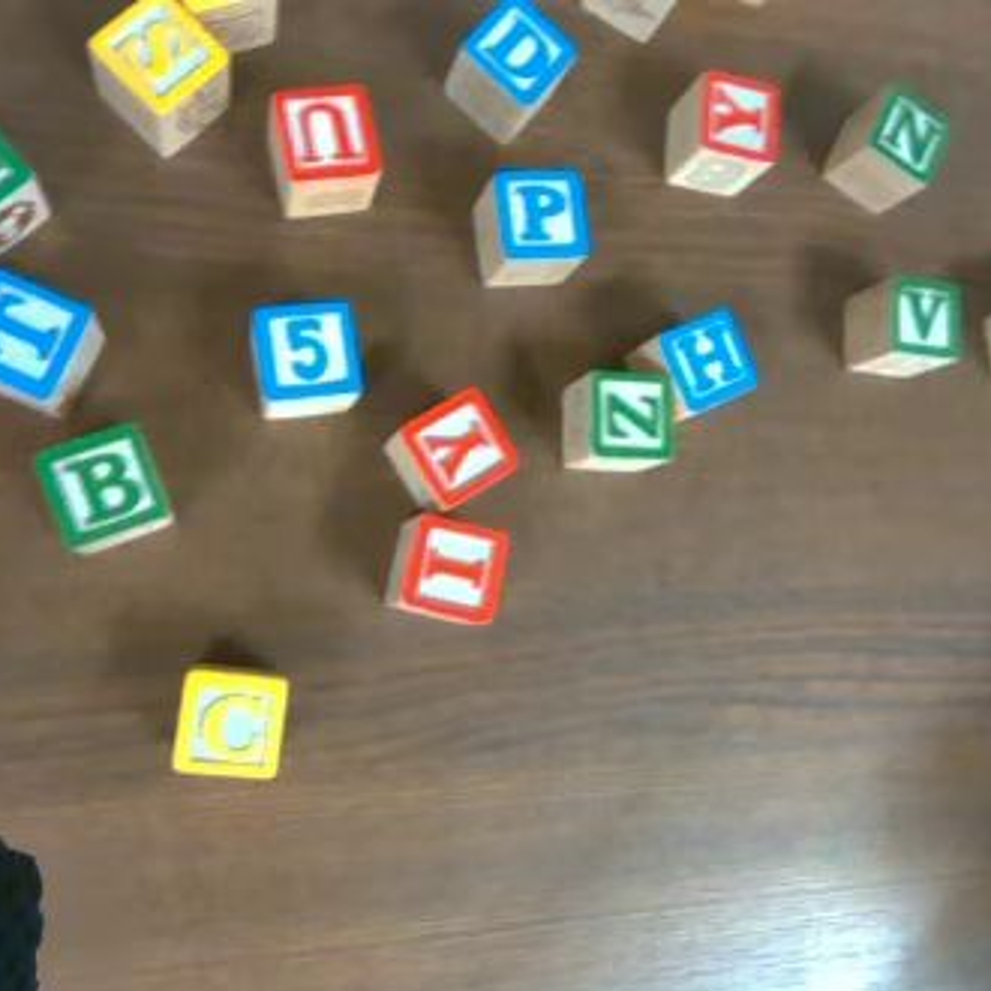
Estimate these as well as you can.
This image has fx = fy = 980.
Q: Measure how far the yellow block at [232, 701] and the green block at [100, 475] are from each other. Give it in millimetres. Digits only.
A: 77
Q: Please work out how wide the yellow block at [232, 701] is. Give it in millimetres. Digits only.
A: 30
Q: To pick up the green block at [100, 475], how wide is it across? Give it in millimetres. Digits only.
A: 31
